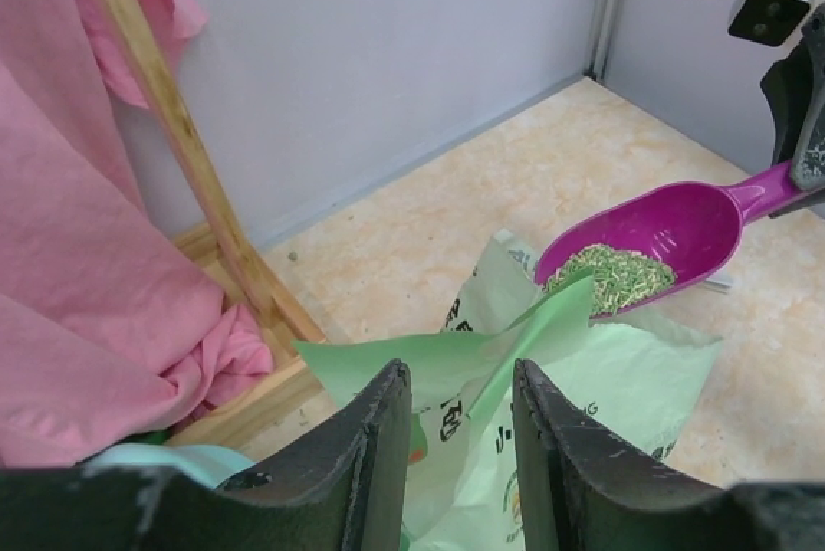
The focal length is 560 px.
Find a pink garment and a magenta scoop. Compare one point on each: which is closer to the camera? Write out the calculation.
Pink garment: at (114, 322), depth ≈ 45.0 cm
Magenta scoop: at (686, 225), depth ≈ 32.7 cm
Comparison: 32.7 < 45.0
Closer: magenta scoop
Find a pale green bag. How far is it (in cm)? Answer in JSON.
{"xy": [634, 371], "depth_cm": 30.5}
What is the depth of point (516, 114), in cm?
81.7
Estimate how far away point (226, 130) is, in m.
0.578
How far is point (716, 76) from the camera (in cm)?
75.9
